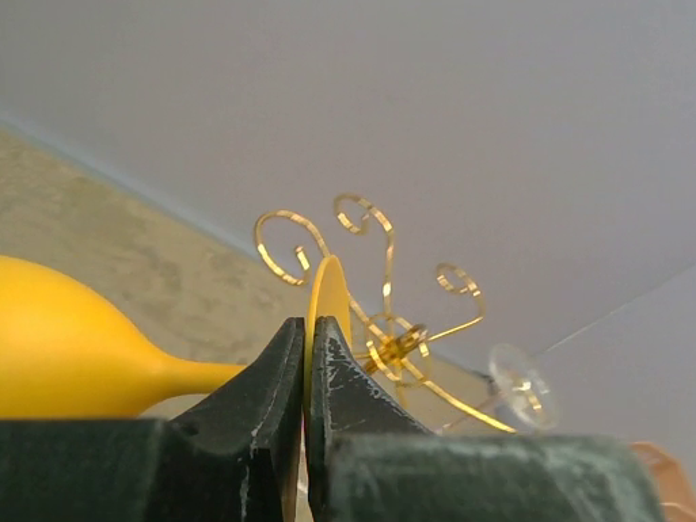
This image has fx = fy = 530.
How far from the camera would you say the spot at pixel (140, 255) is? I need it in inches. No need to be exact. Number only. 27
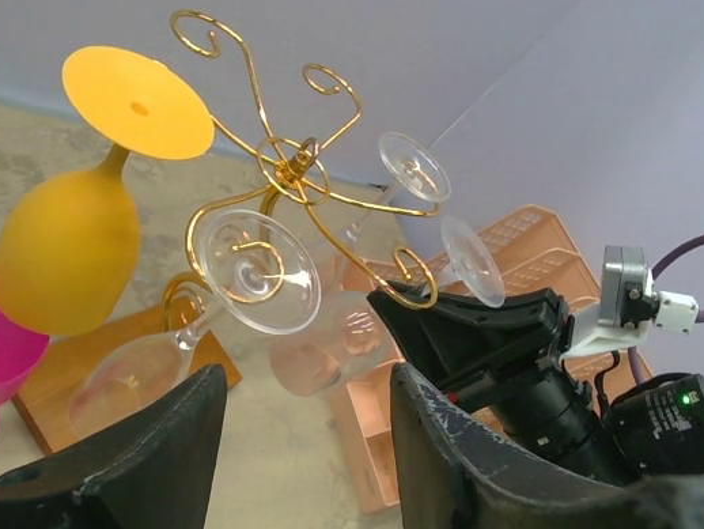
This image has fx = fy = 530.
How far from the camera would you say the spot at pixel (608, 210) is? I need it in inches. No need to be exact. Number only. 34
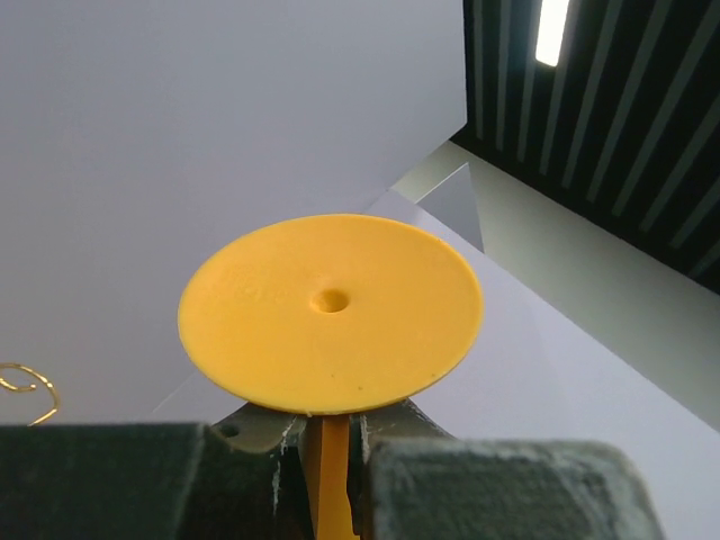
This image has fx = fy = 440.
How far from the camera would you say the spot at pixel (150, 219) is? I need it in inches. No need to be exact. Number only. 28
